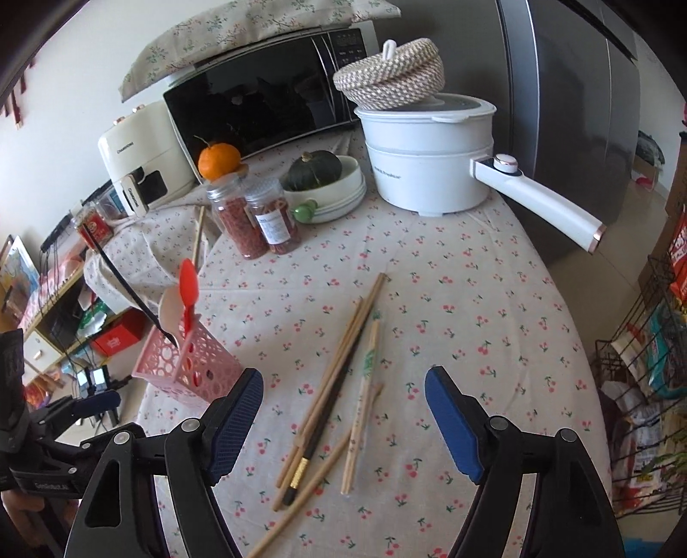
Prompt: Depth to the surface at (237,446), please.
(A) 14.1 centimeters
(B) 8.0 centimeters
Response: B

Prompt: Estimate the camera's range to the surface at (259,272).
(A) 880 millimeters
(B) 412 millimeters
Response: B

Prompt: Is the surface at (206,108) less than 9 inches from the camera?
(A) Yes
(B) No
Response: B

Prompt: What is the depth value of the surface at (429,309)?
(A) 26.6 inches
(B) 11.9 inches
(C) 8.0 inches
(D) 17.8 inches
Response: B

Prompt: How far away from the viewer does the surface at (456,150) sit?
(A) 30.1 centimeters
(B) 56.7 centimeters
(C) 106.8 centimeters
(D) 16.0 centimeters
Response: A

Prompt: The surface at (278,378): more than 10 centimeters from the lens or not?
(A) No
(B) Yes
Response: B

